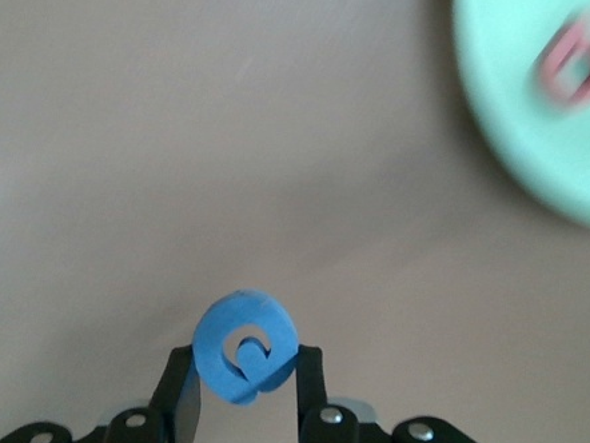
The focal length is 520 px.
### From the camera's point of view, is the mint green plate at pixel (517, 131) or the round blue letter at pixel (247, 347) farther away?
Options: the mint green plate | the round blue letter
the mint green plate

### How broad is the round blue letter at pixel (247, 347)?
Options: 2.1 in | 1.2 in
1.2 in

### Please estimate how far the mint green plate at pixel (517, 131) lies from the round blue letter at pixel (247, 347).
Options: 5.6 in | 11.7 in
5.6 in

